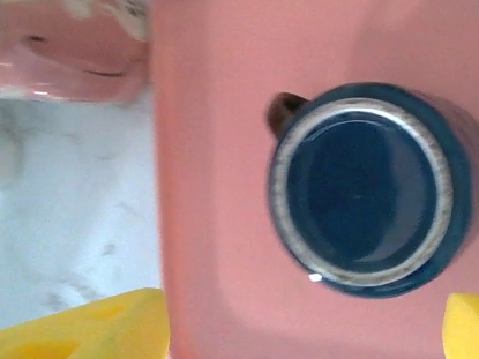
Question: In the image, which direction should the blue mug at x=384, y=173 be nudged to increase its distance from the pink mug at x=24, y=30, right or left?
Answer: right

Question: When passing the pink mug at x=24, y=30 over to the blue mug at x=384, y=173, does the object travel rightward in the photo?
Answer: yes

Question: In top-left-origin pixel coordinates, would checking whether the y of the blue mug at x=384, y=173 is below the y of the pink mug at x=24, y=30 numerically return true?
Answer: no

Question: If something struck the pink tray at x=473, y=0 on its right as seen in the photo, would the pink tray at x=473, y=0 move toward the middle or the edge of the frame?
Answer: the middle

